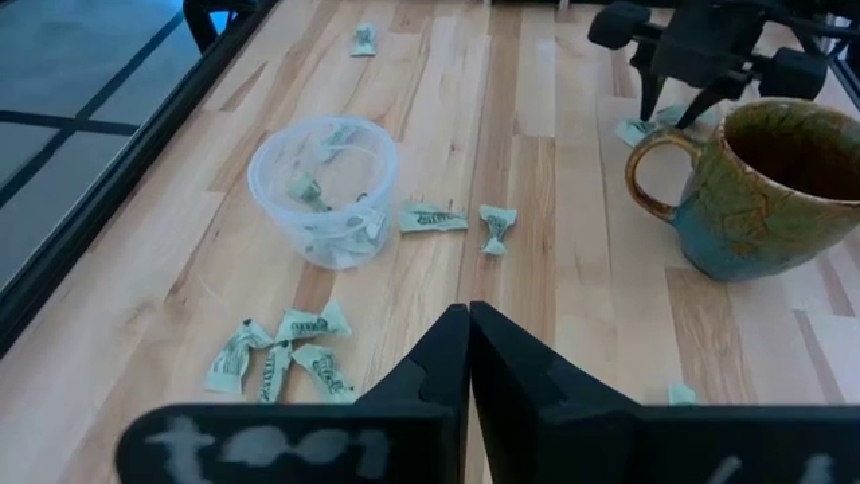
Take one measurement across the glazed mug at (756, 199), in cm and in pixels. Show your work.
True size ≈ 11.4 cm
Endpoints: (730, 113), (779, 272)
Size in the image = √((779 - 730)² + (272 - 113)²) = 166 px
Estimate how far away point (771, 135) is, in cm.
30.9
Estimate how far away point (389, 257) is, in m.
0.361
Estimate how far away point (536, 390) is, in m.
0.063
